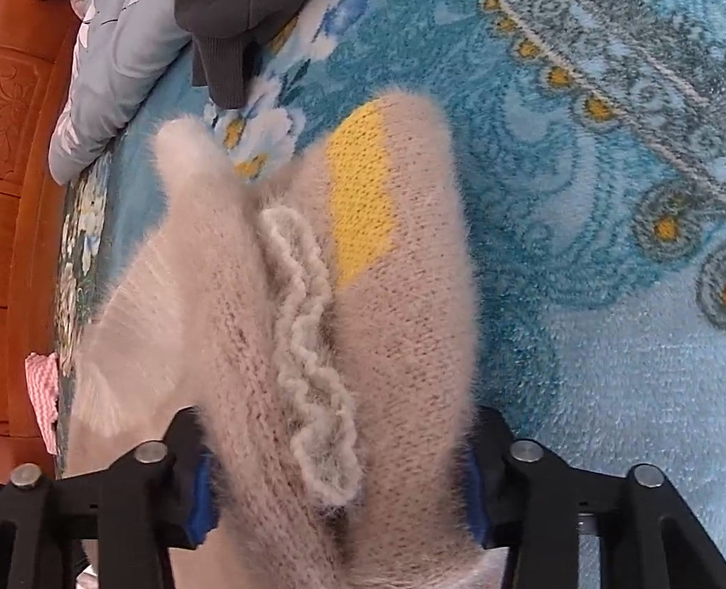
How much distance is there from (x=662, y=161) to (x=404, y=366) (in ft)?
0.283

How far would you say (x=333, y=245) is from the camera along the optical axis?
11.4 cm

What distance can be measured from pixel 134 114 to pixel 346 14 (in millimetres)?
398

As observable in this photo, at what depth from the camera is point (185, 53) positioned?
0.357 m

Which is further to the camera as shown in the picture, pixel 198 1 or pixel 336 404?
pixel 198 1

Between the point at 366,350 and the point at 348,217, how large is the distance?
1.41 inches

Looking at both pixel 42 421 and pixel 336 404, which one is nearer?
pixel 336 404

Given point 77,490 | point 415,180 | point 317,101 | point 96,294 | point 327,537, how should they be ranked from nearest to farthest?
point 77,490 < point 327,537 < point 415,180 < point 317,101 < point 96,294

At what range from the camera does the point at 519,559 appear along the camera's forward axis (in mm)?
57

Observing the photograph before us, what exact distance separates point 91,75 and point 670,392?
0.618 metres

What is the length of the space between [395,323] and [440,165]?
45 millimetres

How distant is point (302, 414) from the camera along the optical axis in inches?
3.83

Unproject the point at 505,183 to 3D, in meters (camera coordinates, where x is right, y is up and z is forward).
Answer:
(0.044, 0.033, 0.126)

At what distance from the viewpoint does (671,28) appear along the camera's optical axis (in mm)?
83

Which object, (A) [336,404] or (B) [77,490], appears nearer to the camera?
(B) [77,490]

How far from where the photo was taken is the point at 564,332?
10.9 centimetres

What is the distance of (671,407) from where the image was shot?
3.36 inches

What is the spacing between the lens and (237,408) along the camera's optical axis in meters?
0.097

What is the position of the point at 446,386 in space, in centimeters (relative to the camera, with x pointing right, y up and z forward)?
(2.0, -2.2, 9.9)

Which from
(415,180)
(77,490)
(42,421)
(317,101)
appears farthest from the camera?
(42,421)

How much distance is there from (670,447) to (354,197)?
108 millimetres

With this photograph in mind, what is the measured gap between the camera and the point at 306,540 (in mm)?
88

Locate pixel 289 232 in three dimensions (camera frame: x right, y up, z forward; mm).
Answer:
(-20, 17, 117)
